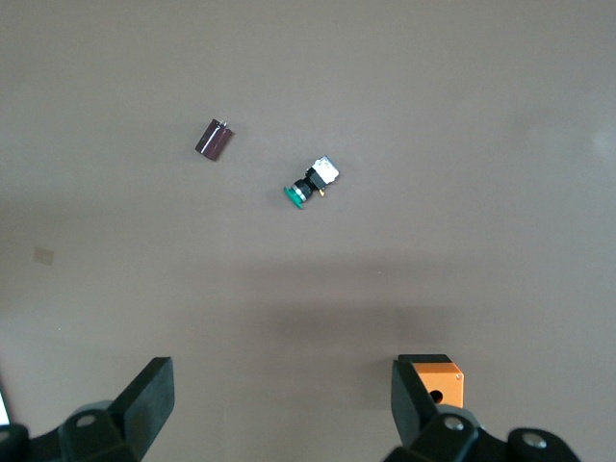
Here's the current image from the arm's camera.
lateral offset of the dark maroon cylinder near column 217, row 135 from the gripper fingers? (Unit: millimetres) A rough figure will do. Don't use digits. left: one hundred seventeen millimetres
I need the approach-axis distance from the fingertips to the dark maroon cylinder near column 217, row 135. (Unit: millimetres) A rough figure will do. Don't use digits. three hundred eighty-two millimetres
